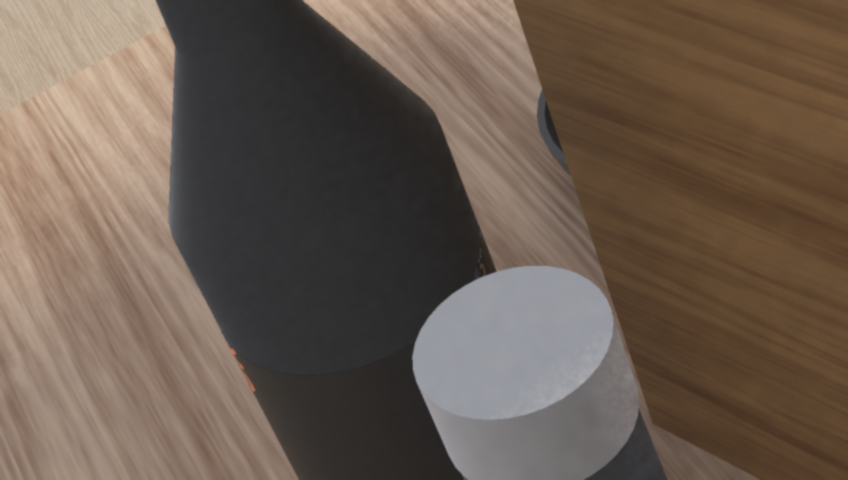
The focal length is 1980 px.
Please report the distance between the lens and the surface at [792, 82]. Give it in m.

0.483 metres.

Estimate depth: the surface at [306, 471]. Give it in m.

0.556 metres.

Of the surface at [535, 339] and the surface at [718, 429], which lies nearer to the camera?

The surface at [535, 339].

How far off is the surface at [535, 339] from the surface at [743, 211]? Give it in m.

0.264 metres.

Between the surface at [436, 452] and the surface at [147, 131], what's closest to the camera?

The surface at [436, 452].

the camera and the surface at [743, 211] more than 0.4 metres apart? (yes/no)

Yes.

